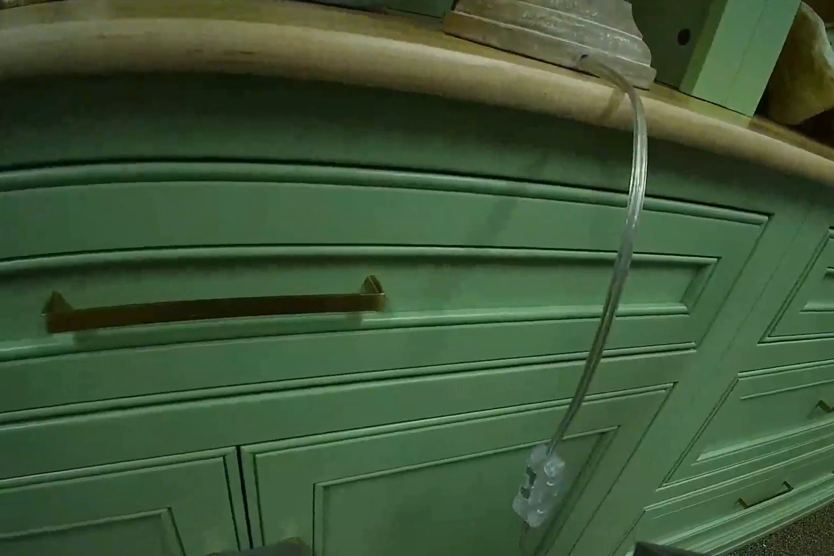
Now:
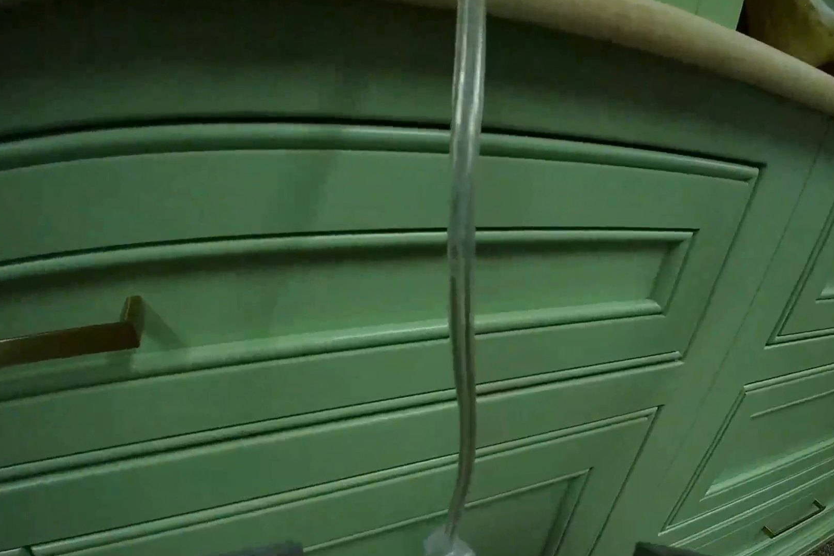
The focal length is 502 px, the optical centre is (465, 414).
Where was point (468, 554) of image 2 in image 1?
[561, 463]
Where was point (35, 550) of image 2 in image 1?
[243, 449]
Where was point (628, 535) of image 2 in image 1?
[634, 487]
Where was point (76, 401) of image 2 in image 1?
[318, 342]
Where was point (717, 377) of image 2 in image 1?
[719, 364]
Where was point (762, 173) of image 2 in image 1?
[770, 220]
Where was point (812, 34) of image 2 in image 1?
[824, 87]
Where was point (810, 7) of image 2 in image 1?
[826, 65]
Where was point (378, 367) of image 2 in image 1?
[503, 336]
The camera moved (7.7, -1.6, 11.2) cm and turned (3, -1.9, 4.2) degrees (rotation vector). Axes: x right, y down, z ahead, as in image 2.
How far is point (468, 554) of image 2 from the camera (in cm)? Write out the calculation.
Same point in image 1: (561, 463)
Lens distortion: small
With the camera's turn undone = (561, 463) rotated by (-3, 1.9, -4.2) degrees = (583, 482)
Parallax in x = 583 - 468 = 115 px
Pixels from centre = 583 - 465 = 118 px
Depth = (focal length * move right - pixels from centre * move ahead) / parallax = (502 * 7.7 - 118 * 11.2) / 115 = (3865.4 - 1321.6) / 115 = 2543.8 / 115 = 22.1 cm
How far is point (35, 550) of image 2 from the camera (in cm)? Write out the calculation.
Same point in image 1: (243, 449)
Lens distortion: too large to triangulate
Estimated depth: about 21.2 cm
